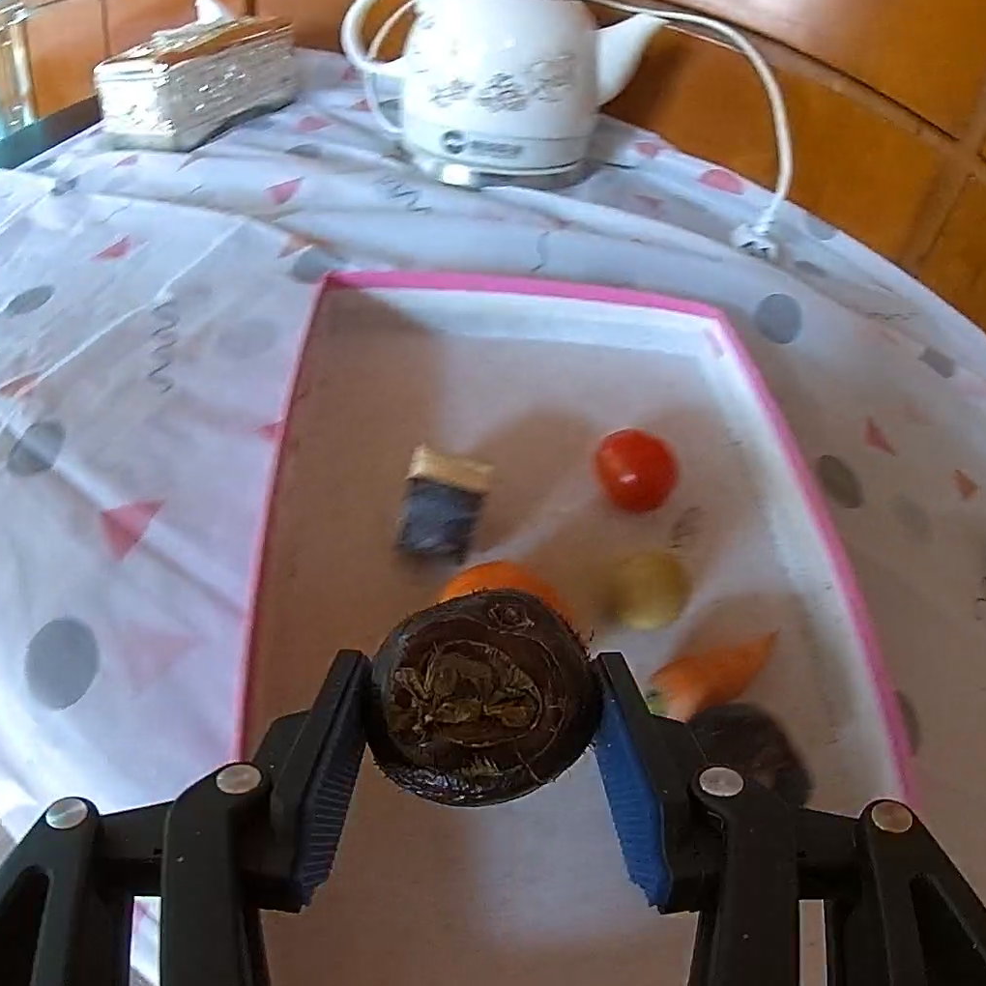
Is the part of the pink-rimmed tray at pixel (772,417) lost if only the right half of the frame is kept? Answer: No.
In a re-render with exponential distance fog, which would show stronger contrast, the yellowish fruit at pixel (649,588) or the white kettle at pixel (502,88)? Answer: The yellowish fruit.
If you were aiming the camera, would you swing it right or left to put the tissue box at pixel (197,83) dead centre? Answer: Left.
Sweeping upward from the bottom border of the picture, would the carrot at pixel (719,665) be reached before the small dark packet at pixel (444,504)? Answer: Yes.
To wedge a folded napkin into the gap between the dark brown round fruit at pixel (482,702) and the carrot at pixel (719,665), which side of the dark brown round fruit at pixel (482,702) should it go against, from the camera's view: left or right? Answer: Right.
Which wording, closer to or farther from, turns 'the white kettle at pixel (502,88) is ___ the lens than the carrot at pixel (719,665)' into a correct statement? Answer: Farther from.
